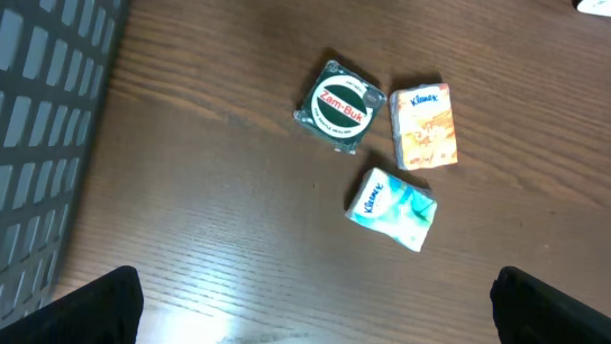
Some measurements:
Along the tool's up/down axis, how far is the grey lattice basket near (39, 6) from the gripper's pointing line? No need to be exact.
In the tool frame, the up-or-down offset from the tool line to the grey lattice basket is 6 cm up.
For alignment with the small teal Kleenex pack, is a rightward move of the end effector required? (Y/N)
Y.
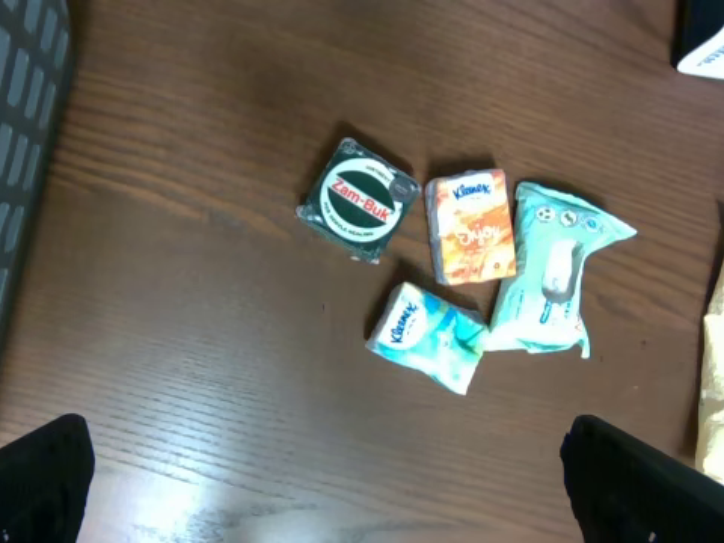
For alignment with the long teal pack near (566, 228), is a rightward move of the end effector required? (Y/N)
Y.
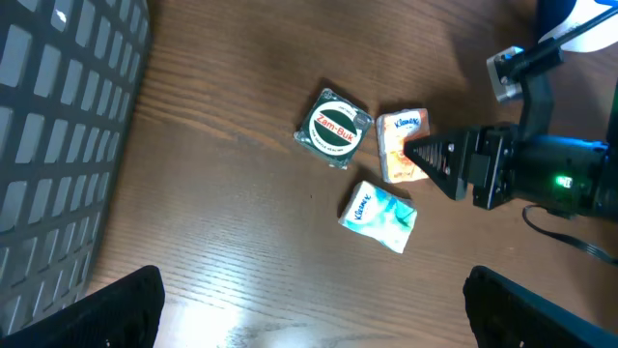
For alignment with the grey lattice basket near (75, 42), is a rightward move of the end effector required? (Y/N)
N.
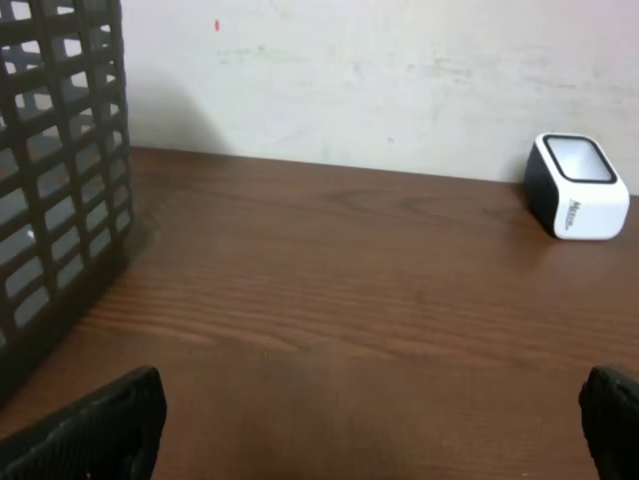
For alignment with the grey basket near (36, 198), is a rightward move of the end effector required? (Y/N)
N.
